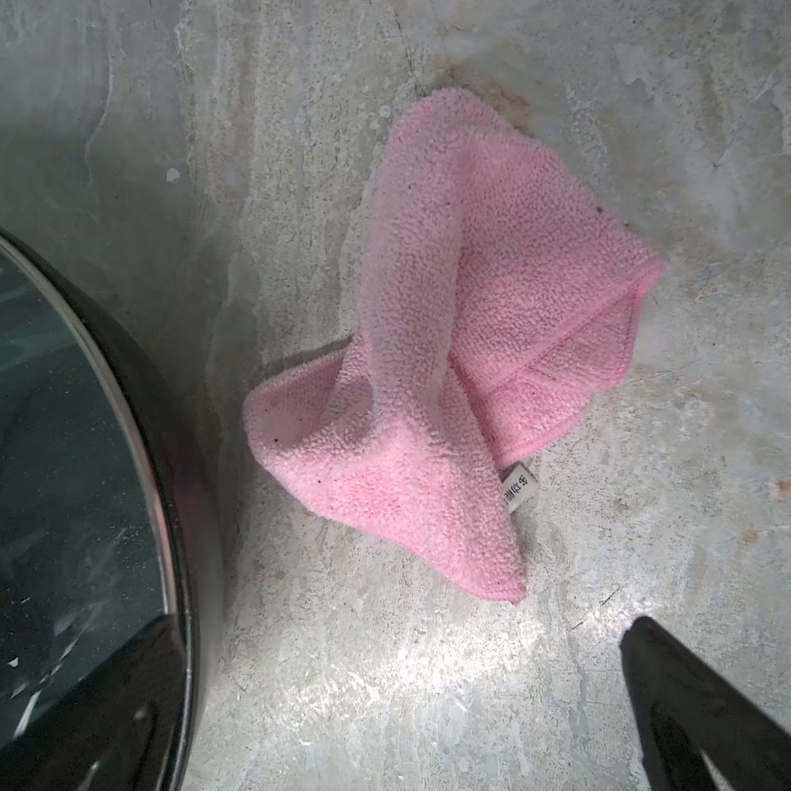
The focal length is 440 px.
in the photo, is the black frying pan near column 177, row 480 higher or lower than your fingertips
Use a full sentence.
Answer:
The black frying pan near column 177, row 480 is higher in the photo.
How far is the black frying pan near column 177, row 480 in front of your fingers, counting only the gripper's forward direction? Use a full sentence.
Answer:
Projected onto the approach axis, the distance from the fingertips to the black frying pan near column 177, row 480 comes to 7.4cm.
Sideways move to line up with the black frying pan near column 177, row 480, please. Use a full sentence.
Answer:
With respect to the gripper tips, the lateral displacement of the black frying pan near column 177, row 480 is 8.4cm to the left.
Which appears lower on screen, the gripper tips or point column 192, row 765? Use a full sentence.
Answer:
In the camera image, point column 192, row 765 appears lower than the gripper tips.
